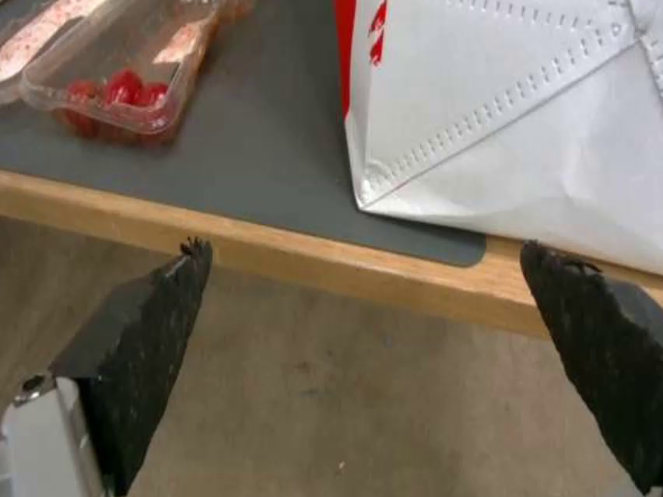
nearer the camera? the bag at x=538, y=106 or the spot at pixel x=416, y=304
bag at x=538, y=106
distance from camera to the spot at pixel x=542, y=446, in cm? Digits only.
92.8
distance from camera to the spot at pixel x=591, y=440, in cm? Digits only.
93.9
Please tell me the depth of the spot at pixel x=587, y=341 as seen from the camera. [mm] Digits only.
92
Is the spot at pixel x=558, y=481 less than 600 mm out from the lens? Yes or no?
no
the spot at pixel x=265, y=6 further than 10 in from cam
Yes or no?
yes
